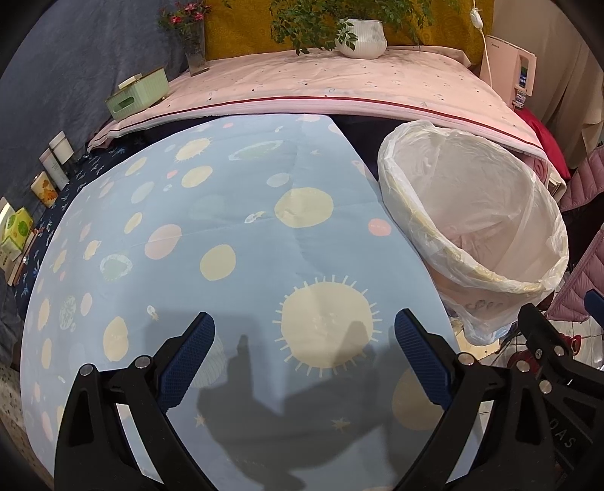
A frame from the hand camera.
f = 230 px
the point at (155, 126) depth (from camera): 45.1 centimeters
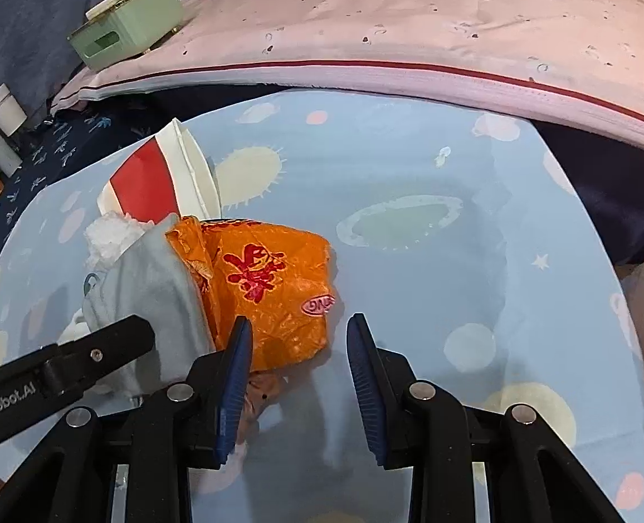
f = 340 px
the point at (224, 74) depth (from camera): 32.4 centimeters
